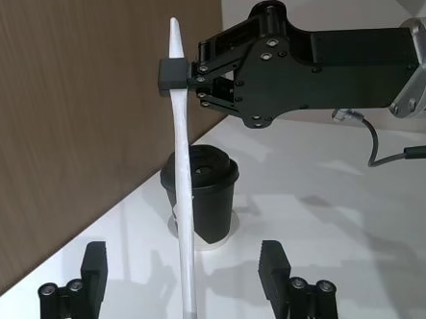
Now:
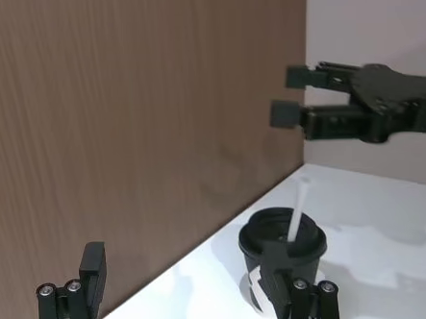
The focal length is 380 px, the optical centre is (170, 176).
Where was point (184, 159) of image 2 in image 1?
[106, 109]
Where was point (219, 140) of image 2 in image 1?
[141, 90]
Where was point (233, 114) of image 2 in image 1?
[153, 65]
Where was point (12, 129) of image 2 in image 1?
out of view
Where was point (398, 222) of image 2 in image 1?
[309, 157]
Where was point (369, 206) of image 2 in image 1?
[285, 146]
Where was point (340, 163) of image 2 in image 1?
hidden
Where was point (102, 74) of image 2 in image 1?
[10, 21]
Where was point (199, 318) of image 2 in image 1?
[131, 255]
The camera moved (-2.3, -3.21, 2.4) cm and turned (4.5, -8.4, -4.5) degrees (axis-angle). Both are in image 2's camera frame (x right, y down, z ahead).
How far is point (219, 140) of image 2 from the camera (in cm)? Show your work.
In image 1: (141, 90)
Lens distortion: small
With the camera's turn undone = (141, 90) rotated by (-4.5, 8.4, 4.5) degrees = (202, 121)
Parallax in y = 121 - 140 = -19 px
Pixels from centre = 121 - 176 = -55 px
Depth = (focal length * move down - pixels from centre * move ahead) / parallax = (380 * (-3.21) - (-55) * 2.4) / (-19) = (-1219.8 - (-132)) / (-19) = -1087.8 / (-19) = 57.3 cm
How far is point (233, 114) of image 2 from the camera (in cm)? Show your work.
In image 1: (153, 65)
Lens distortion: small
With the camera's turn undone = (153, 65) rotated by (-4.5, 8.4, 4.5) degrees = (216, 97)
Parallax in x = 216 - 233 = -17 px
Pixels from centre = 216 - 170 = 46 px
Depth = (focal length * move right - pixels from centre * move ahead) / parallax = (380 * (-2.3) - 46 * 2.4) / (-17) = (-874 - 110.4) / (-17) = -984.4 / (-17) = 57.9 cm
